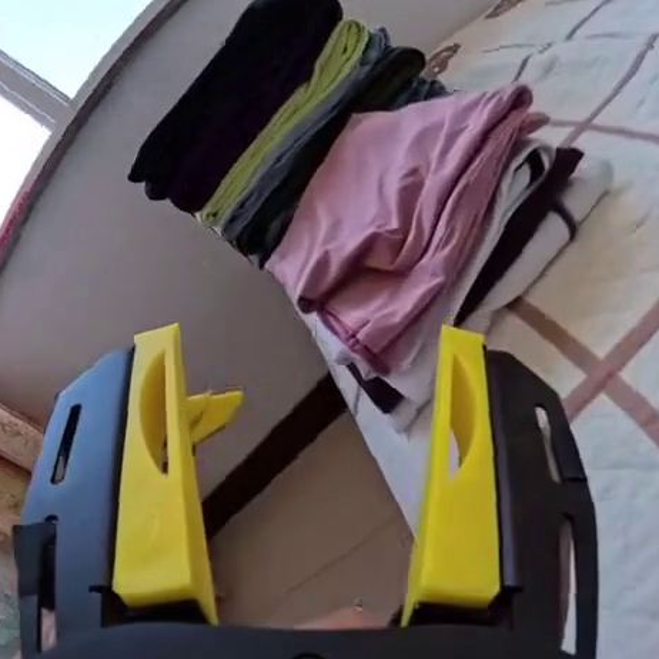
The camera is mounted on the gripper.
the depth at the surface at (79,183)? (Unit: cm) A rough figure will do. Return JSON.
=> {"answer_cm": 92}
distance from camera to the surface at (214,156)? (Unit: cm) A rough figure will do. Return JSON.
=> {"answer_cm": 50}
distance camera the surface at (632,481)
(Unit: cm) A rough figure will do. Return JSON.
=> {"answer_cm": 15}
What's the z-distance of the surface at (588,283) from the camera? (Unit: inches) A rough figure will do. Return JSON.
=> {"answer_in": 9}
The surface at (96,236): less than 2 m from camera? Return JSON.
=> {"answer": true}
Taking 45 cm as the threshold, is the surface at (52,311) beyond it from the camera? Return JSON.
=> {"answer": true}
